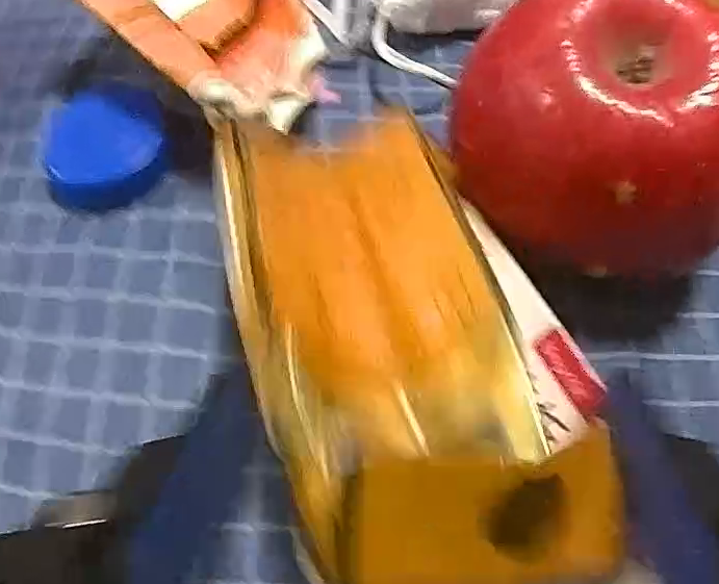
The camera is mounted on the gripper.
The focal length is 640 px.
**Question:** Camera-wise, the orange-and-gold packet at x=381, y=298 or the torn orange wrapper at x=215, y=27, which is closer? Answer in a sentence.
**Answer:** Checking the orange-and-gold packet at x=381, y=298 against the torn orange wrapper at x=215, y=27, the one with less depth is the orange-and-gold packet.

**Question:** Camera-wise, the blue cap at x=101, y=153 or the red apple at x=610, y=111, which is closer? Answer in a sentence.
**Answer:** Checking the blue cap at x=101, y=153 against the red apple at x=610, y=111, the one with less depth is the red apple.

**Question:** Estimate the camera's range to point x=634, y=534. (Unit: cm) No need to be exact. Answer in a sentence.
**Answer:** In camera coordinates, point x=634, y=534 has a depth of 9 centimeters.

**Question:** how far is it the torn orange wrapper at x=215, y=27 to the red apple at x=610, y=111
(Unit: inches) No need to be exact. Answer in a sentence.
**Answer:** The torn orange wrapper at x=215, y=27 and the red apple at x=610, y=111 are 5 inches apart.

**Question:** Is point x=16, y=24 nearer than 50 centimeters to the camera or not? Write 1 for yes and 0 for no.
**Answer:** 1

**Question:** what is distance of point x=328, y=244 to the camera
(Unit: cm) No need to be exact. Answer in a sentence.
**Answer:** The distance between the lens and point x=328, y=244 is 12 centimeters.

